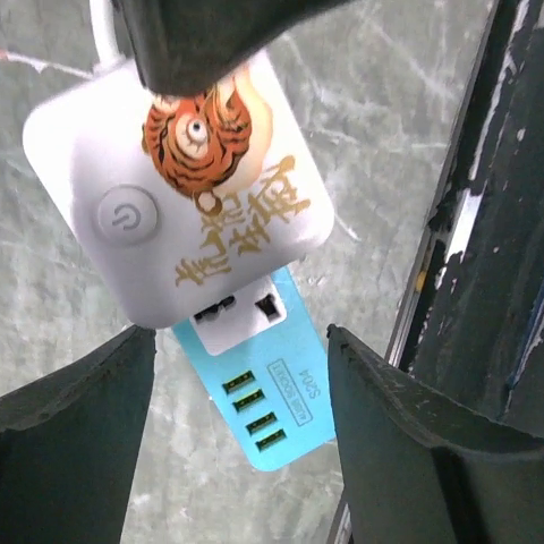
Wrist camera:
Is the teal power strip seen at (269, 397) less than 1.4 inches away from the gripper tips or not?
nope

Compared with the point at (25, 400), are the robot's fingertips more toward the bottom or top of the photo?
top

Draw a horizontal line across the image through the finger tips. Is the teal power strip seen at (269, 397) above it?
nope

